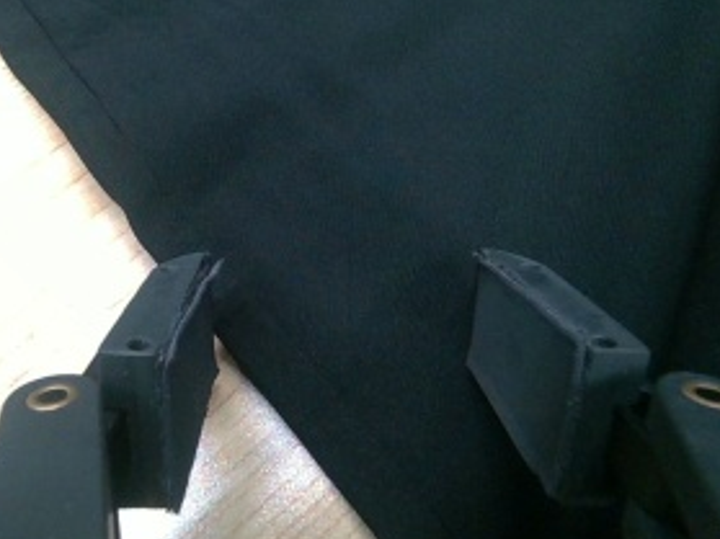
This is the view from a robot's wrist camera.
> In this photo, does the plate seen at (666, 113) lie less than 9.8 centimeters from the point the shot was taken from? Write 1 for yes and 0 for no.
I don't see the plate anywhere in the frame.
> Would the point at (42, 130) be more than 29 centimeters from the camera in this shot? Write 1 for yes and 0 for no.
0
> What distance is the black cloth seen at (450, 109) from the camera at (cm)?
about 12.7 centimeters
